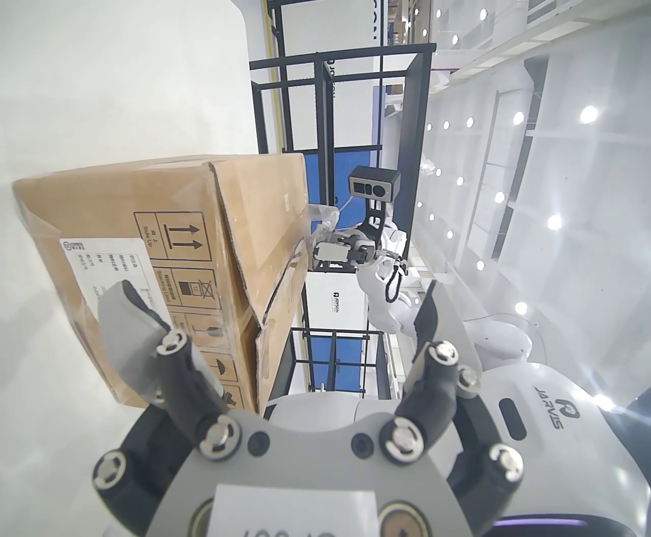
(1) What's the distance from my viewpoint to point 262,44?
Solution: 82.6 inches
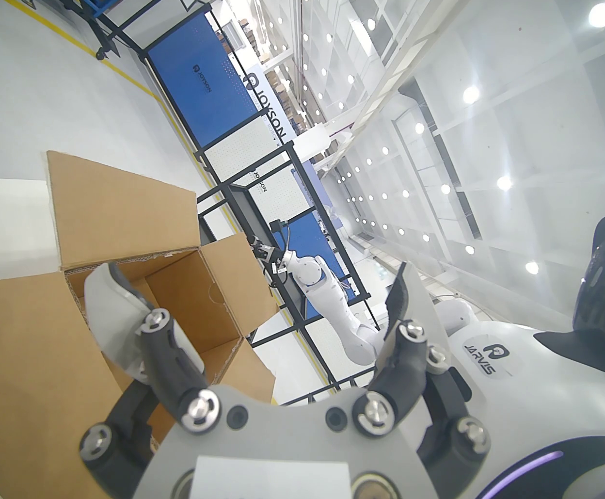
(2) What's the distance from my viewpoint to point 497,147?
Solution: 160.9 inches
